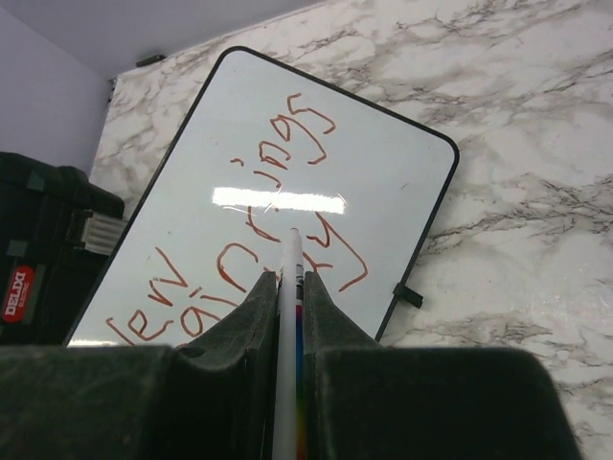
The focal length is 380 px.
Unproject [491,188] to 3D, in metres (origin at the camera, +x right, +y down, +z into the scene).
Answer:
(0.202, -0.049, 0.414)

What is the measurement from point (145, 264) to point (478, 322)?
1.167 ft

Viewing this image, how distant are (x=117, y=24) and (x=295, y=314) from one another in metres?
0.83

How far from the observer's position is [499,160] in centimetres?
41.9

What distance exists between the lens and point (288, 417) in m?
0.09

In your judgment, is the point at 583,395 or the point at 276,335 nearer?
the point at 276,335

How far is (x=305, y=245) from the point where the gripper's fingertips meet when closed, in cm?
24.9

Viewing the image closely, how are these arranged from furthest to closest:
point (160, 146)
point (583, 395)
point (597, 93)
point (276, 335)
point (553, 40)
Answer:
point (160, 146)
point (553, 40)
point (597, 93)
point (583, 395)
point (276, 335)

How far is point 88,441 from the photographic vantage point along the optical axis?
0.095ft

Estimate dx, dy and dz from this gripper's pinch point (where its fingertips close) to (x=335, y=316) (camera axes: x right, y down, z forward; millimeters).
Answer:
(13, 3, -48)

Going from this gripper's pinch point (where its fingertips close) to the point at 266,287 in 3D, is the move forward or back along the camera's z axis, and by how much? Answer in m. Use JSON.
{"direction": "back", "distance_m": 0.020}

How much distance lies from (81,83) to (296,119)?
26.77 inches

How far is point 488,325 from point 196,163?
0.35 metres

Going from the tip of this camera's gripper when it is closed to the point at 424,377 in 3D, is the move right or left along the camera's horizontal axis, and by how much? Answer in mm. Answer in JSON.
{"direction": "right", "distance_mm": 16}

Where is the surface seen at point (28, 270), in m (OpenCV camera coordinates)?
(-0.407, 0.056, 0.537)

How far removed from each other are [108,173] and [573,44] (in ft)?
2.58

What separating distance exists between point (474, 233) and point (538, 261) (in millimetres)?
67

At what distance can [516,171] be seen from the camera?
407 mm

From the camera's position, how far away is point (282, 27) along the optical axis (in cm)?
64.6

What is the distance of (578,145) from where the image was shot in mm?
387

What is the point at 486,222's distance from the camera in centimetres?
40.6

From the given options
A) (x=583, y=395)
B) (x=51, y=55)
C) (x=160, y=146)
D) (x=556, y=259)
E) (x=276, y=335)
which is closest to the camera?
(x=276, y=335)

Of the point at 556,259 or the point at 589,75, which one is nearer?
the point at 556,259

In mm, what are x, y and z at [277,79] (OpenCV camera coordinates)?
(-36, -175, 427)

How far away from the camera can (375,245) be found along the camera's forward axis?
0.39 meters

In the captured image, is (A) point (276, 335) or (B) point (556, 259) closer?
(A) point (276, 335)

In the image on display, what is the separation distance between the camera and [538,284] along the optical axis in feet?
1.21
